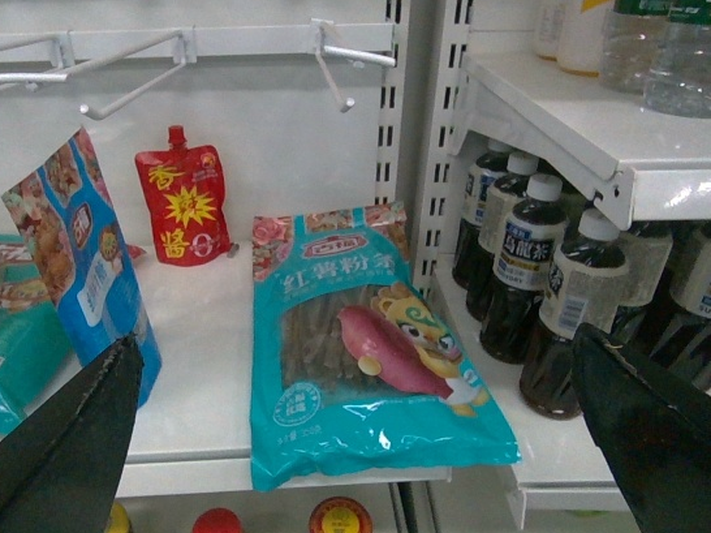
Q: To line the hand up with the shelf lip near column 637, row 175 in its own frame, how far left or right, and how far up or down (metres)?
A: Aligning the claw with the shelf lip near column 637, row 175 in gripper coordinates takes 0.183m right and 0.049m down.
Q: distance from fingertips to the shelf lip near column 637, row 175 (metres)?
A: From the end effector fingertips to the shelf lip near column 637, row 175 it is 0.275m.
